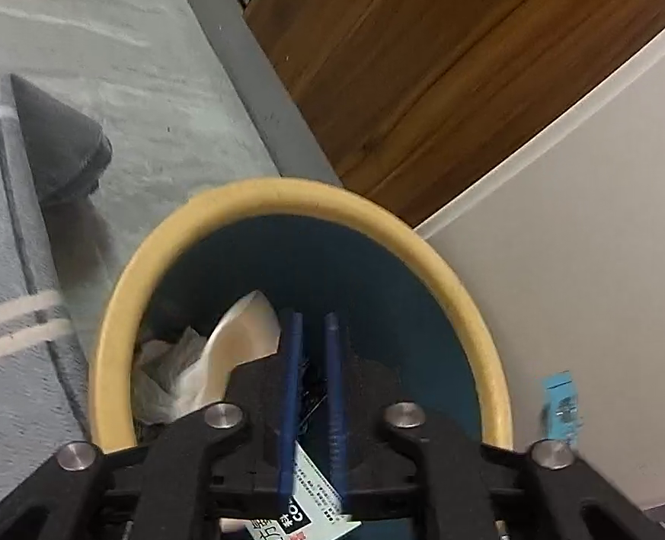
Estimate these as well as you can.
So which is further, pixel 579,81 or pixel 660,62? Reply in plain English.

Looks like pixel 579,81.

Depth of pixel 143,389 from the viewer? Round it. Reply in plain English.

The camera is 34 centimeters from pixel 143,389.

Which object has the greater depth, pixel 178,368 or pixel 193,107? Reply in plain English.

pixel 193,107

Say whether pixel 547,381 is located less than 70 centimeters from the camera that shot this.

yep

From this vantage point, how far off is pixel 461,254? Round it. Reply in plain English.

That's 35 centimeters.

